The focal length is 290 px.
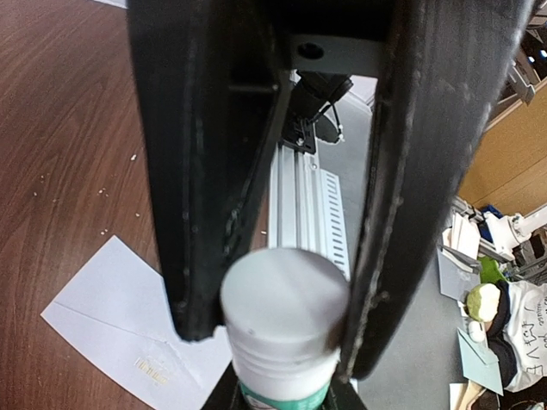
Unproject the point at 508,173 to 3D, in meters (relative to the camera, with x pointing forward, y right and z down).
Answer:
(1.970, 2.065, -0.296)

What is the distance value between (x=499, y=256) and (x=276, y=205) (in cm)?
79.6

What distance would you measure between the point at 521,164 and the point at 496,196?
0.380 meters

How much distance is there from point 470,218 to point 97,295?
0.910 m

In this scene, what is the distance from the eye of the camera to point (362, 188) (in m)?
0.509

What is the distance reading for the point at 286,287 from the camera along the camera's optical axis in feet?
0.179

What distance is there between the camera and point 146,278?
0.848ft

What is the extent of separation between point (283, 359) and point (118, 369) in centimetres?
23.8

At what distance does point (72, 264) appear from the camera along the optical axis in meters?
0.226

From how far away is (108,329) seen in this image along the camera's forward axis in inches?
8.52

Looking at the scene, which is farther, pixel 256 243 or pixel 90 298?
pixel 256 243

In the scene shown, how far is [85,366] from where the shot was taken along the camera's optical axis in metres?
0.189

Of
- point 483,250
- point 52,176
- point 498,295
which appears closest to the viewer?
point 52,176

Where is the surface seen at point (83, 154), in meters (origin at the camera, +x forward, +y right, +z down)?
(0.283, -0.219, -0.059)

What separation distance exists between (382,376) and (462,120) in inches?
15.93

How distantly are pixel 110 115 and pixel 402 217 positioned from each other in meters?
0.385

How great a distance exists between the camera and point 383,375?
13.00 inches

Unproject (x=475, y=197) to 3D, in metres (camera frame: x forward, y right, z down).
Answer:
(2.243, 1.860, -0.081)

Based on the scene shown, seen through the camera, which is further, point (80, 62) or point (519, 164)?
point (519, 164)

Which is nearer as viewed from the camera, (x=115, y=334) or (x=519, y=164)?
(x=115, y=334)

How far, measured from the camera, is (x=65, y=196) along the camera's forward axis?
0.251 m

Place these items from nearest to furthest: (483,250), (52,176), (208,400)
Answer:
(208,400)
(52,176)
(483,250)

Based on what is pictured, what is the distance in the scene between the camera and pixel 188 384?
22.6cm
